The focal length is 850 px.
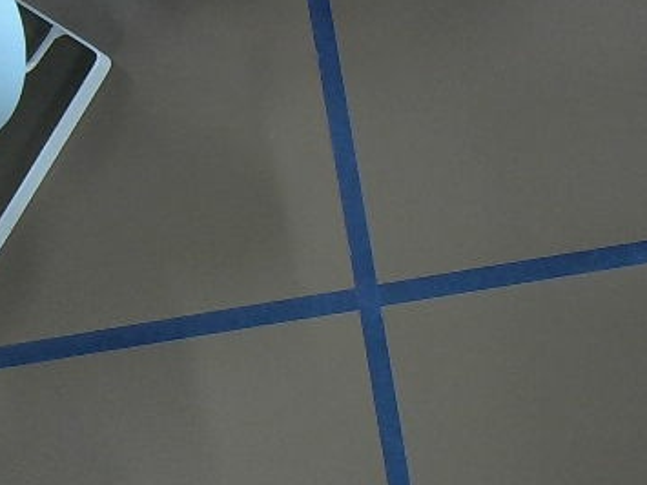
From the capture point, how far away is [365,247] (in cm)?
37.9

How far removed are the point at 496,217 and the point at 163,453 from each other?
0.600 feet

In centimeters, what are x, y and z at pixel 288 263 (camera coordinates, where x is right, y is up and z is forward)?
(-1.5, -0.9, 38.2)

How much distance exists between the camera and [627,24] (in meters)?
0.368

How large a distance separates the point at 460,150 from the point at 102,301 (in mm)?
175

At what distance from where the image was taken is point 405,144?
0.378 meters

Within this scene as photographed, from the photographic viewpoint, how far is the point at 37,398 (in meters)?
0.393

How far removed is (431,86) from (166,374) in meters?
0.176

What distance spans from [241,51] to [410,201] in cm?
10.2

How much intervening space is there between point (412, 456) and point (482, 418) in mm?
35

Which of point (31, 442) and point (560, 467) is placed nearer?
point (560, 467)

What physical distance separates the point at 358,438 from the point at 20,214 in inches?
7.24

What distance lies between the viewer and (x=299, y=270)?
0.382 metres

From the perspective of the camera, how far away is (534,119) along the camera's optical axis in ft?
1.220

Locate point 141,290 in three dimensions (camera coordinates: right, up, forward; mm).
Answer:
(-82, -22, 389)

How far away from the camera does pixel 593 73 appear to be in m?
0.369

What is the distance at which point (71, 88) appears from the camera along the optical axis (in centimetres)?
39.1

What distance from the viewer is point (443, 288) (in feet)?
1.230

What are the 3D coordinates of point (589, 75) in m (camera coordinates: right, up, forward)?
(0.118, 0.074, 0.370)
